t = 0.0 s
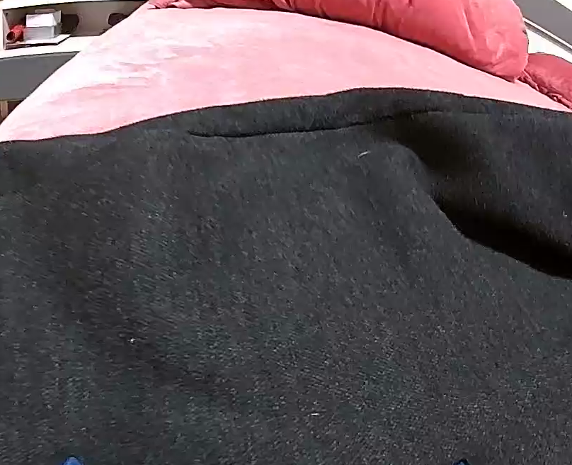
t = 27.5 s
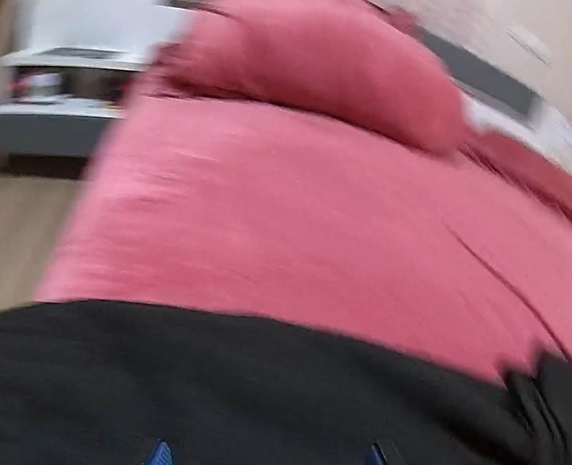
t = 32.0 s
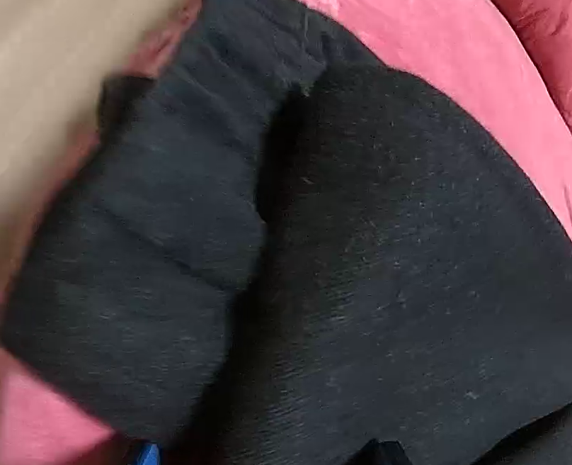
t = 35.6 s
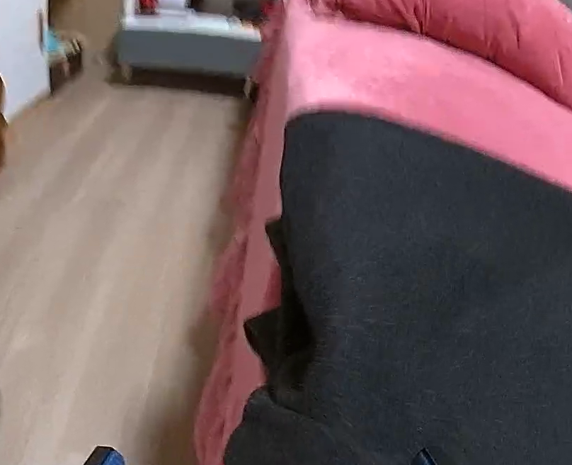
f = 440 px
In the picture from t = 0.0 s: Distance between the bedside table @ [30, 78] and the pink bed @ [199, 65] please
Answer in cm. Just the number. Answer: 125.0
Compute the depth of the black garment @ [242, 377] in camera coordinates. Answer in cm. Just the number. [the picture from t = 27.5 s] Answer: 25.9
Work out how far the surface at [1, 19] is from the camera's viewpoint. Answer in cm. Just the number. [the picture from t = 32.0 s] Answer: 63.3
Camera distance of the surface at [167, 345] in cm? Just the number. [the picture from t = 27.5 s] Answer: 25.7
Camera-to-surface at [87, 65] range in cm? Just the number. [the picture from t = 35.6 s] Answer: 179.0
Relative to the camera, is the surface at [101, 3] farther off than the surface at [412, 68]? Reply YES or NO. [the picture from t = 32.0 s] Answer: YES
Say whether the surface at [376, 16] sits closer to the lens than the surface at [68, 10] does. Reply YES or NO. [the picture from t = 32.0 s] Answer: YES
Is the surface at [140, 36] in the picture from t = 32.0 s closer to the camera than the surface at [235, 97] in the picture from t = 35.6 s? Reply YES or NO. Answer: YES
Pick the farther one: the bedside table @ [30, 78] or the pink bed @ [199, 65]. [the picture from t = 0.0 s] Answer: bedside table
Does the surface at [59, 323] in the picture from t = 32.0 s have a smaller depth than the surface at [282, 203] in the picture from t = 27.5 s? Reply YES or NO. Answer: YES
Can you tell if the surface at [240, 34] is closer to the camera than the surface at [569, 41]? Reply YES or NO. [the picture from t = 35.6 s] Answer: NO
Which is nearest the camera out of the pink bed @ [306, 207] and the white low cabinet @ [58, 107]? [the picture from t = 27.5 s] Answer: pink bed
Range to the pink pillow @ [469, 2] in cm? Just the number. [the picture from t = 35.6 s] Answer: 95.9
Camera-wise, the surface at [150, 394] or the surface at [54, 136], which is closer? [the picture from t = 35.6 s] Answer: surface at [150, 394]
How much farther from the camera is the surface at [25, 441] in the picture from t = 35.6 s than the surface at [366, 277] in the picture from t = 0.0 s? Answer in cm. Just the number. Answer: 41.2
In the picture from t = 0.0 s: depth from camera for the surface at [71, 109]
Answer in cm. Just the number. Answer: 27.4
